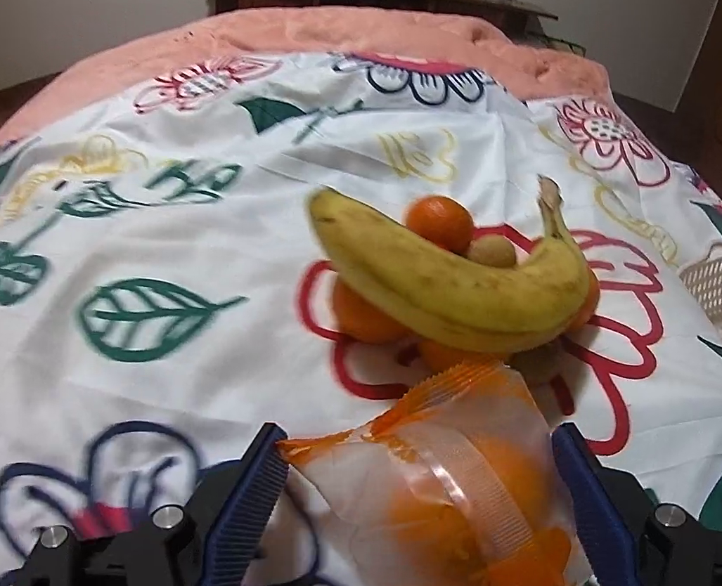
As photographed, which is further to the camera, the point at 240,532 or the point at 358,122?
the point at 358,122

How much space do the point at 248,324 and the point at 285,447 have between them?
0.224ft

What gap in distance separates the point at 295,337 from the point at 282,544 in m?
0.08

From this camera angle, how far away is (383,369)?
0.578 ft

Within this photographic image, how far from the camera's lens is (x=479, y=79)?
44.6 cm

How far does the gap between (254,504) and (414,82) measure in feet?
1.44

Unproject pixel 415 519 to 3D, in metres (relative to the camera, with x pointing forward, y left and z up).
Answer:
(0.090, -0.012, -0.052)

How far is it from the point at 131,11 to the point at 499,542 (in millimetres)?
3331

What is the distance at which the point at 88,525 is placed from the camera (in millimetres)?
99

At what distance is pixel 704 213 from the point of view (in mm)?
397

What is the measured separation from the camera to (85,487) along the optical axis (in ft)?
0.35

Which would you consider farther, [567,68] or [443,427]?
[567,68]

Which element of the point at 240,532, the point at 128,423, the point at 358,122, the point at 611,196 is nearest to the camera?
the point at 240,532

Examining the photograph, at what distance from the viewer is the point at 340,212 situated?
0.481ft

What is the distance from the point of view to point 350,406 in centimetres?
15.9

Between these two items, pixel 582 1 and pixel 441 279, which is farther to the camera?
pixel 582 1

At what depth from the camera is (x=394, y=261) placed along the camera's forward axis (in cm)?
14.0

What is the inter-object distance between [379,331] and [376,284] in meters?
0.04

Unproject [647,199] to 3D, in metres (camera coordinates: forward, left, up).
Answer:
(0.421, -0.333, 0.117)

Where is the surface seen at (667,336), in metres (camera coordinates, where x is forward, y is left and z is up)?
(0.177, -0.153, -0.020)

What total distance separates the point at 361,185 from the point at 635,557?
0.822 ft

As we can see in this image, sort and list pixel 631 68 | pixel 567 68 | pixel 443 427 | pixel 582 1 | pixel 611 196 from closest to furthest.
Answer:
pixel 443 427
pixel 611 196
pixel 567 68
pixel 582 1
pixel 631 68

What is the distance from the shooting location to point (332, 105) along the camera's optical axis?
420 millimetres
